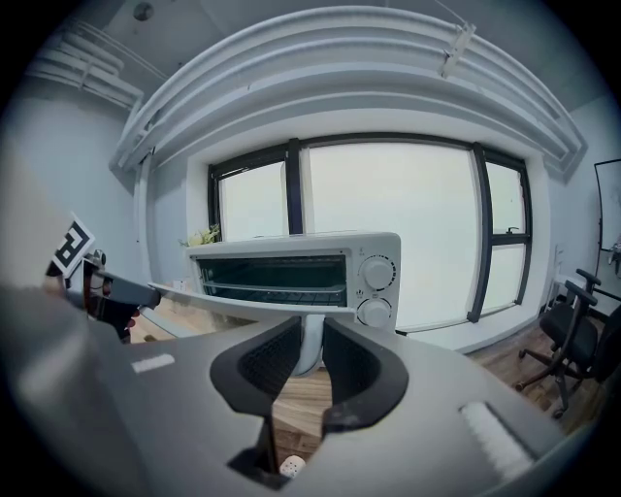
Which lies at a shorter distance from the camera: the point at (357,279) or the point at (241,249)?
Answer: The point at (357,279)
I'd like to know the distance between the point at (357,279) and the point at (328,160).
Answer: Roughly 1.144 m
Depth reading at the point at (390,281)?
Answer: Roughly 0.188 m
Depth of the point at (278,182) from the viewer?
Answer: Roughly 1.177 m
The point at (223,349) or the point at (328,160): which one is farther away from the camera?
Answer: The point at (328,160)
